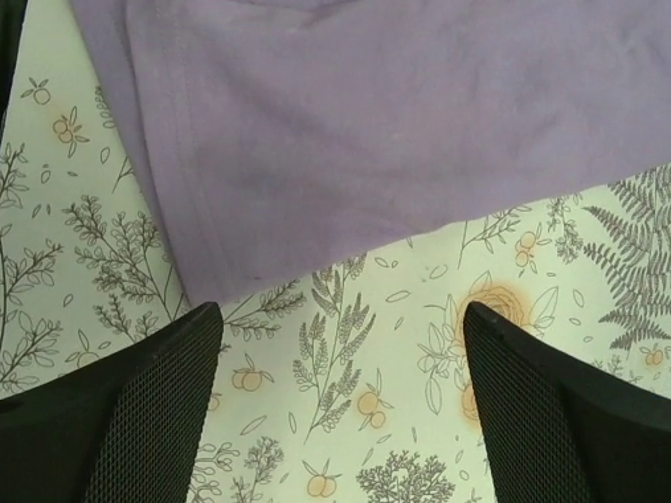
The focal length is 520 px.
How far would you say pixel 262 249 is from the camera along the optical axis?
0.232m

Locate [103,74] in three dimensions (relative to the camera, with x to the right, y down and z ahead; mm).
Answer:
(-92, -70, 206)

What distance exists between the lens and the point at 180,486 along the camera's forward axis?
117 mm

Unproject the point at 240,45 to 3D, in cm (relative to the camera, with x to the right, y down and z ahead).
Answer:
(-4.0, -8.7, 21.9)

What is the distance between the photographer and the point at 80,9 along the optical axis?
0.199m

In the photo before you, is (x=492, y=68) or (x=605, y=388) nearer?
(x=605, y=388)

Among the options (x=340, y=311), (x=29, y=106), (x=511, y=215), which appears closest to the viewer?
(x=29, y=106)

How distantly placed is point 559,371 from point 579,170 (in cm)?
21.6

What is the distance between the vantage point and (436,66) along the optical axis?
0.807 feet

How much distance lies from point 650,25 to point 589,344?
0.181m

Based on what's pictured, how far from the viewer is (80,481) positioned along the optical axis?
0.074 m

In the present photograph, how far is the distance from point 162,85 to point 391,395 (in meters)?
0.179

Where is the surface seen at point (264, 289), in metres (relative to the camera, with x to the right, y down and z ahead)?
(-0.032, 0.017, 0.236)

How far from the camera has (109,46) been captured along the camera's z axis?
0.672ft

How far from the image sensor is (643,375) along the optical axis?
312 millimetres

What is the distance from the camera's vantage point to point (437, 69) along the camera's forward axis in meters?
0.246

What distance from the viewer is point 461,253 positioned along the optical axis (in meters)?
0.264

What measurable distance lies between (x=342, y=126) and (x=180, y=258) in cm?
9.2

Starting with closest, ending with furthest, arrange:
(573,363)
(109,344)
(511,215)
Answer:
(573,363)
(109,344)
(511,215)

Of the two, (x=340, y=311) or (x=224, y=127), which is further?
(x=340, y=311)

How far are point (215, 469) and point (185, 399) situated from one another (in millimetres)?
141

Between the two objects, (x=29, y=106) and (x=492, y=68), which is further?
(x=492, y=68)

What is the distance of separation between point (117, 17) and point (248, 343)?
0.146m
